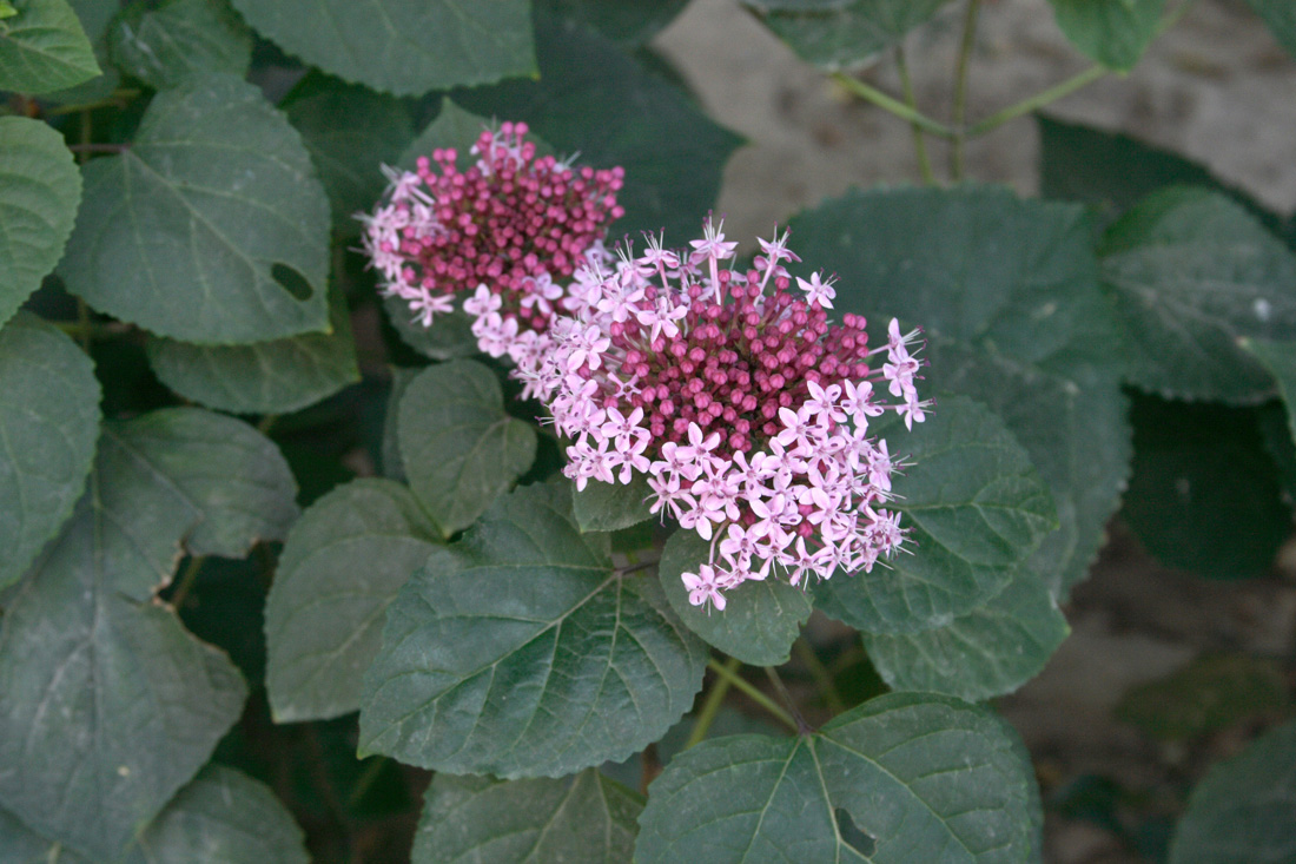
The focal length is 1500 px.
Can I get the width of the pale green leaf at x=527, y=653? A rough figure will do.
Just about 8 cm.
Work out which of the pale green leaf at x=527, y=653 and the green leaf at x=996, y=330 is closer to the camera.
Pretty sure it's the pale green leaf.
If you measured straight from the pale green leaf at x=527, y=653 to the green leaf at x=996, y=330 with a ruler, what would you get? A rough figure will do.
~20 cm
